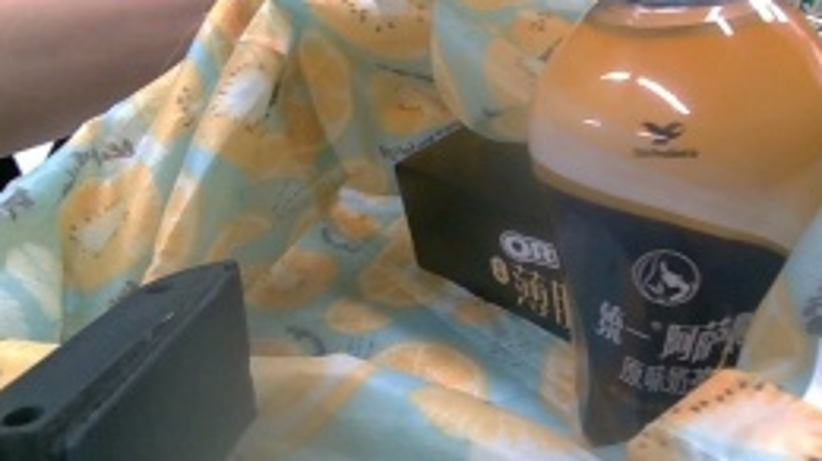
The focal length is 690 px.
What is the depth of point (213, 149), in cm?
19.8
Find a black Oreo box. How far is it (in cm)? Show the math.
Location: (472, 197)
Opposite edges: (456, 129), (500, 304)
Apparent size = sqrt((500 - 456)^2 + (304 - 129)^2) = 180 px
True size: about 7.0 cm
Distance = focal length * true size / apparent size = 690 * 7.0 / 180 = 26.8 cm
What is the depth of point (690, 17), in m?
0.112
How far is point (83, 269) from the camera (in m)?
0.204
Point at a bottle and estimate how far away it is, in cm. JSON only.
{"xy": [690, 134], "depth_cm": 10.8}
